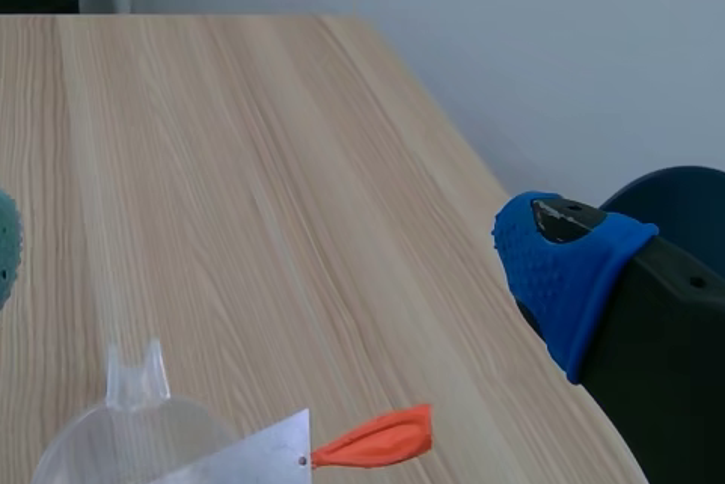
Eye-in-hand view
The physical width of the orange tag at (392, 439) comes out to 1.6 centimetres.
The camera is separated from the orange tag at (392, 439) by 21.5 centimetres.
